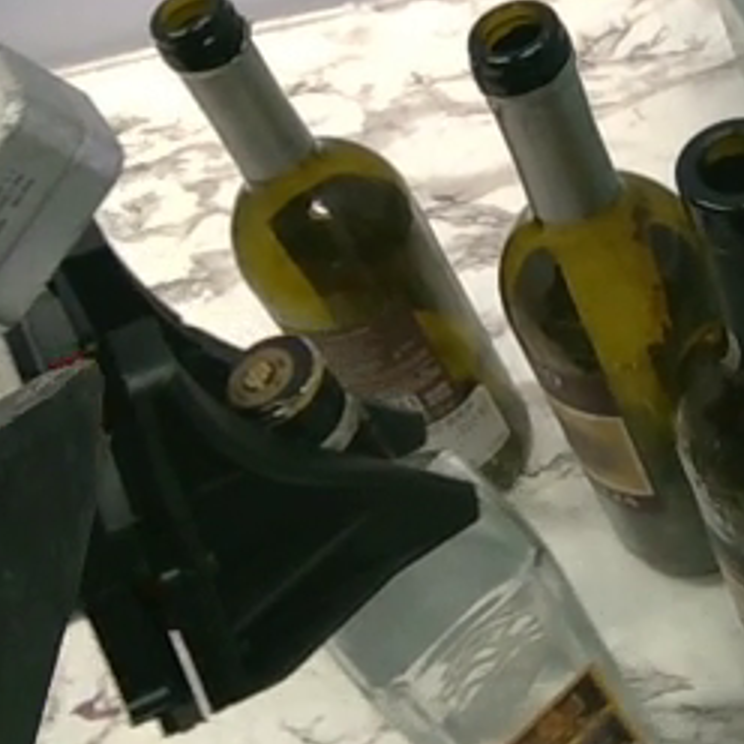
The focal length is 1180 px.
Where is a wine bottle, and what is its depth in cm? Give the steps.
Pixel: (337, 253)
Edge pixels: (256, 296), (410, 193)
Apparent span = sqrt((410 - 256)^2 + (296 - 193)^2) = 185 px
Physical span ≈ 7.1 cm
Distance = focal length * physical span / apparent span = 1180 * 7.1 / 185 = 45.3 cm
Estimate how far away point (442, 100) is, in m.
0.77
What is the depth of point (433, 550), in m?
0.30
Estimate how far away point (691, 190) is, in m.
0.27
